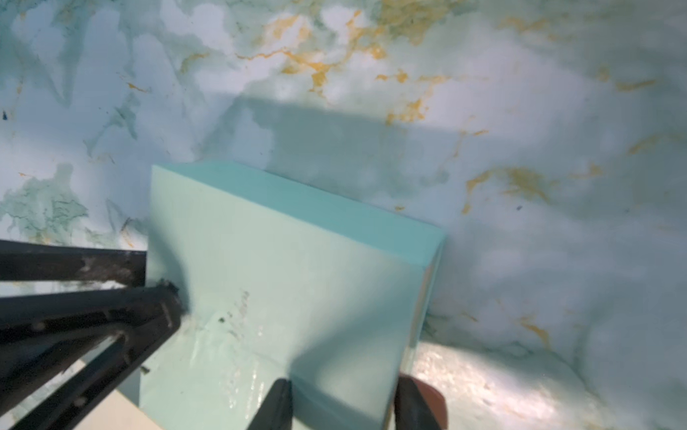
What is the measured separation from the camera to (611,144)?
0.089 m

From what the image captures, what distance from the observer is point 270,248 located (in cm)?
9.3

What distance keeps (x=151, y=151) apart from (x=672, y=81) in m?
0.188

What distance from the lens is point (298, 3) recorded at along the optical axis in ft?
0.383

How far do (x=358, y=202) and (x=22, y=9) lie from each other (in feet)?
0.752

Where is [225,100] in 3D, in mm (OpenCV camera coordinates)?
(-49, -44, 135)

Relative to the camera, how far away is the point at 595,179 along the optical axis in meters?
0.091

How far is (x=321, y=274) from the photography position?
8.8 centimetres

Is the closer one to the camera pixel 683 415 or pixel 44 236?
pixel 683 415

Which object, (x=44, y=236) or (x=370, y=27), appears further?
(x=44, y=236)

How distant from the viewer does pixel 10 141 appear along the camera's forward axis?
0.682 feet

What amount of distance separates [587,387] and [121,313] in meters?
0.138

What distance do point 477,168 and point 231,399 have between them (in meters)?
0.103

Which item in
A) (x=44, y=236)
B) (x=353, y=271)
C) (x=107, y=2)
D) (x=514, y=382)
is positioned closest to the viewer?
(x=353, y=271)

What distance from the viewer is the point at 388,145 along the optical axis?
111 mm

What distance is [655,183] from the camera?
86 millimetres

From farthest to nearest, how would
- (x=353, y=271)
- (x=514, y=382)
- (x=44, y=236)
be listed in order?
(x=44, y=236)
(x=514, y=382)
(x=353, y=271)

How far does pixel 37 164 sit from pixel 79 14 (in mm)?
92

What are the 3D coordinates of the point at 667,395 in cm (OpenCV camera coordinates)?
(8.6, 4.5, 9.2)

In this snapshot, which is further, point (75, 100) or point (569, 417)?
point (75, 100)

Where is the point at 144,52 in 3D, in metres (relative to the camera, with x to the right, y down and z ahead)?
(-0.093, -0.071, 0.150)

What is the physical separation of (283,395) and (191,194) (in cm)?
6.1

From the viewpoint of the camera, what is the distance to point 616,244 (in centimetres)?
9.1
